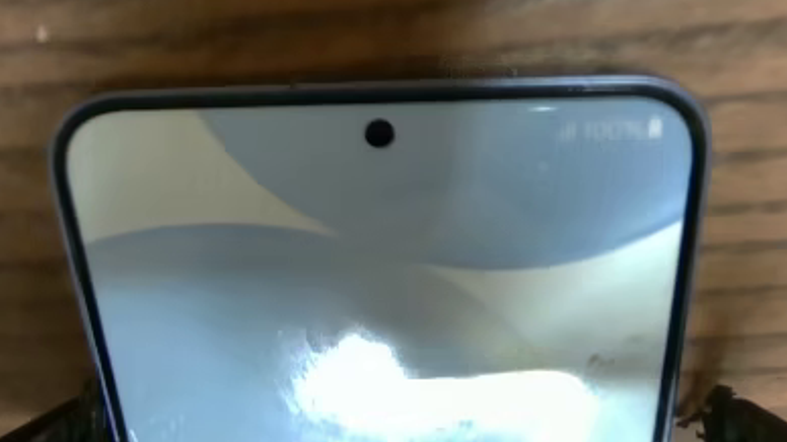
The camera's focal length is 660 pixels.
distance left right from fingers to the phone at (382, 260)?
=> 0.004 meters to the left
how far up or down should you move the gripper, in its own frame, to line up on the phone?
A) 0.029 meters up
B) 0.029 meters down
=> A
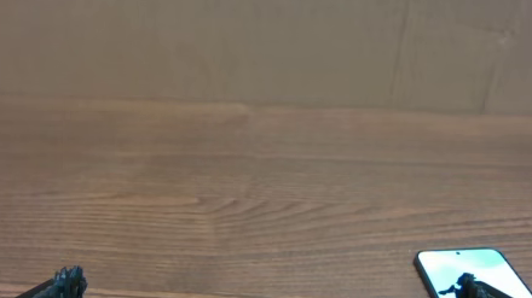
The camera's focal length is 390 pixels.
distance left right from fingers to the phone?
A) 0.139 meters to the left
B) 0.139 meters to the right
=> B
